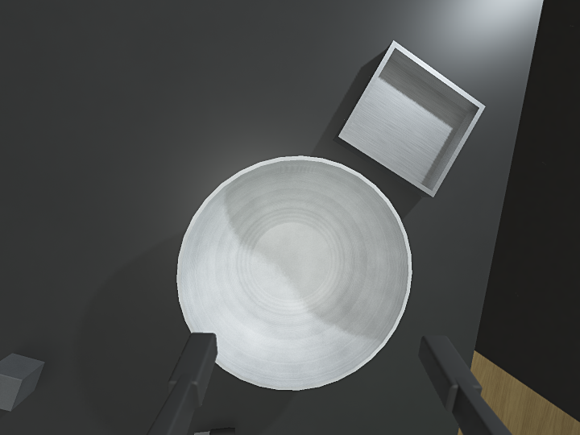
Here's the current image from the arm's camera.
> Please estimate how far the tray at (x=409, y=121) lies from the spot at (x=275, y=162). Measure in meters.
Looks like 0.158 meters.
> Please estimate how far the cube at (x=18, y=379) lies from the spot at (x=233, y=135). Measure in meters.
Looks like 0.273 meters.
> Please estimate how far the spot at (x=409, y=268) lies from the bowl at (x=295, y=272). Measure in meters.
Looks like 0.105 meters.
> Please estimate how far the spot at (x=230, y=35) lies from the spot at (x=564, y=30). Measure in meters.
Looks like 0.711 meters.
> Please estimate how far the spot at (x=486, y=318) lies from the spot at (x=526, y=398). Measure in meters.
Looks like 1.074 meters.
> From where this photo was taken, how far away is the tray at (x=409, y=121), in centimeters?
Somewhere near 30.0 centimeters.
